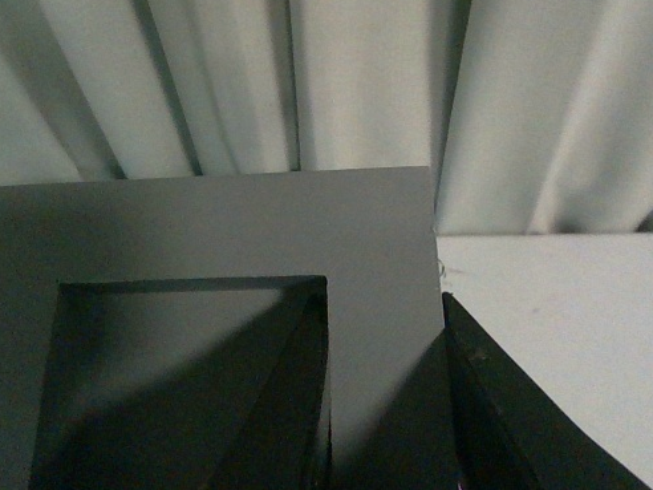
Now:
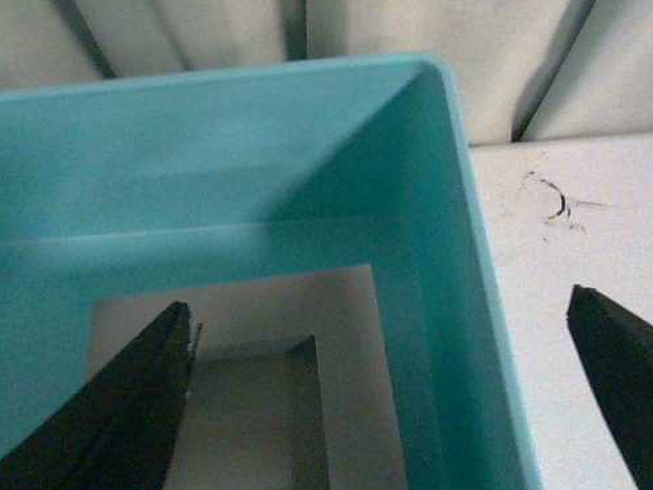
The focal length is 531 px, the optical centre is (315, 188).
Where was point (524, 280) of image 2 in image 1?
hidden
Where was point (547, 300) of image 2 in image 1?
hidden
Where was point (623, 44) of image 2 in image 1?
[469, 190]
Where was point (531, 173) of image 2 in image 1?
hidden
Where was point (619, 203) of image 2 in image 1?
[481, 281]
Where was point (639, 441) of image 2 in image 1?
on the gripper
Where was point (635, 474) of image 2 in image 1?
on the gripper
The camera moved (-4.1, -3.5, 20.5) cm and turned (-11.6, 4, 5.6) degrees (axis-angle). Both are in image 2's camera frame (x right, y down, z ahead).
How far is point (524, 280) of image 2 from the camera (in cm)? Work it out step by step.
Match in image 1: hidden, so can't triangulate
Estimated depth ≈ 25.5 cm
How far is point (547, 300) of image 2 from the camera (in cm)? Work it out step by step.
Match in image 1: hidden, so can't triangulate
Estimated depth ≈ 24.9 cm
